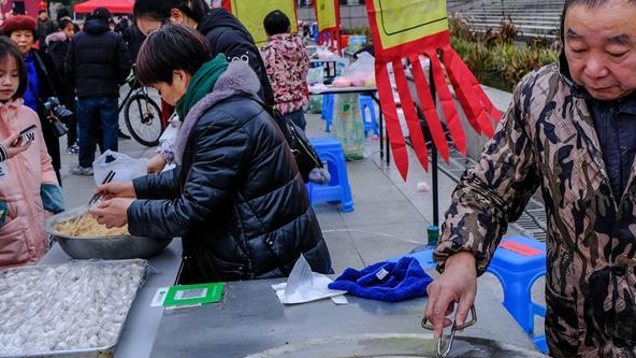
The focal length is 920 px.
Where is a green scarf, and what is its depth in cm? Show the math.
Position in the image: (201, 84)
Opposite edges: (178, 114), (223, 54)
Span in the image = √((223 - 178)² + (114 - 54)²) = 75 px
True span ≈ 18.5 cm
Distance = focal length × true span / span in the image = 920 × 18.5 / 75 = 226.9 cm
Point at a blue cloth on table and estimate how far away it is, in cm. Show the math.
Position in the image: (386, 281)
Opposite edges: (329, 285), (430, 278)
Span in the image = √((430 - 329)² + (285 - 278)²) = 101 px
True span ≈ 22.1 cm
Distance = focal length × true span / span in the image = 920 × 22.1 / 101 = 201.3 cm
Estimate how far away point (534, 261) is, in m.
3.01
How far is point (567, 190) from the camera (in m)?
1.68
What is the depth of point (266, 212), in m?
2.27
